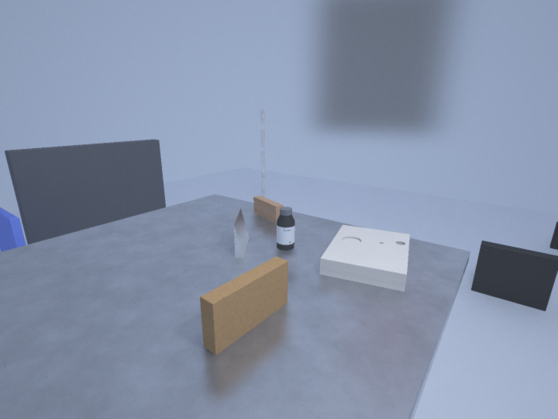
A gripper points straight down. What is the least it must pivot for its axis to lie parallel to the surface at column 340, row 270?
0°

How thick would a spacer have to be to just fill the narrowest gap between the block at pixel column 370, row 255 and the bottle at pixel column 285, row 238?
95 mm

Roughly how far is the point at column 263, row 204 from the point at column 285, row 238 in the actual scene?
255 mm

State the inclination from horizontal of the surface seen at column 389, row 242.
0°

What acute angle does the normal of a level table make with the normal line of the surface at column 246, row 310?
90°

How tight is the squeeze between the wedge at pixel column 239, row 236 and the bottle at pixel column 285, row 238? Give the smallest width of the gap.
75 mm

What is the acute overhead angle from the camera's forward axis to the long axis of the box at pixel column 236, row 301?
39°

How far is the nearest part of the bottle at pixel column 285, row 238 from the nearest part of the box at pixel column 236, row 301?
204 mm

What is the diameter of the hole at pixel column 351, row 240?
44 mm

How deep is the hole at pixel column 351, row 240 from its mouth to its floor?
5 mm

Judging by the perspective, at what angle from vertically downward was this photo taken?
73°

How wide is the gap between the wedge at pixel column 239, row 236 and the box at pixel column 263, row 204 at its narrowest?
132 mm

